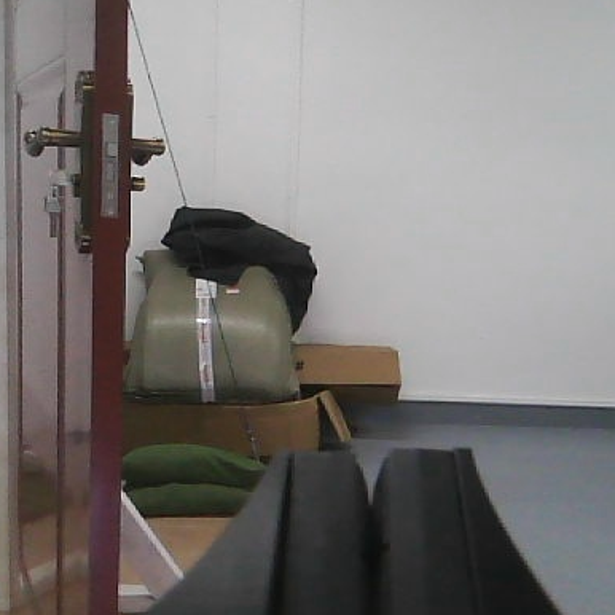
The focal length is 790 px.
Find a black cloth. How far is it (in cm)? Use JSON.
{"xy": [215, 242], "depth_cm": 299.3}
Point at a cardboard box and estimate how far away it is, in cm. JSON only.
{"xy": [356, 372], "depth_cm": 312.5}
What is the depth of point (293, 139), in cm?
324.6
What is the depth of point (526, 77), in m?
3.27
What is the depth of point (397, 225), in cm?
333.3
